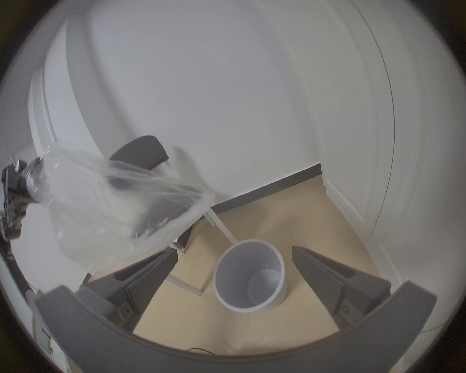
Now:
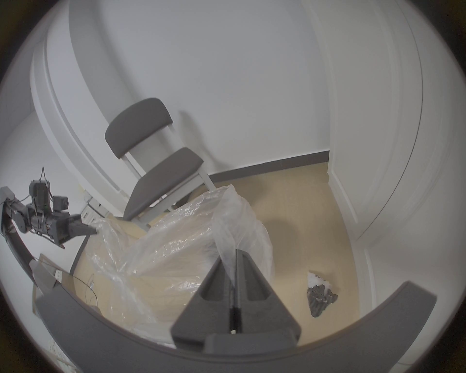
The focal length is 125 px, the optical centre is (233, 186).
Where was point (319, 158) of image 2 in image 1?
[312, 172]
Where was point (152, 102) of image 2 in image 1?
[148, 139]
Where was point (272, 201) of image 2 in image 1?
[275, 223]
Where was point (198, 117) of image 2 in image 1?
[192, 152]
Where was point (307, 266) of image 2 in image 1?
hidden
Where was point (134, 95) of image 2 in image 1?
[130, 134]
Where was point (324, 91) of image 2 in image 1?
[304, 110]
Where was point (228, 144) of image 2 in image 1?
[223, 174]
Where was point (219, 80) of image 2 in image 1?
[208, 115]
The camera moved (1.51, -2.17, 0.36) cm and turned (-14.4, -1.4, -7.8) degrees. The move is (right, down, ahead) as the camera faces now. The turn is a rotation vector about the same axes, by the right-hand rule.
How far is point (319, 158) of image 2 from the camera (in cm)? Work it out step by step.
Match in image 1: (312, 172)
Lens distortion: too large to triangulate
Estimated depth ~ 75.5 cm
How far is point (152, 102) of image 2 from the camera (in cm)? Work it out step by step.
Match in image 1: (148, 139)
Lens distortion: too large to triangulate
Estimated depth ~ 52.5 cm
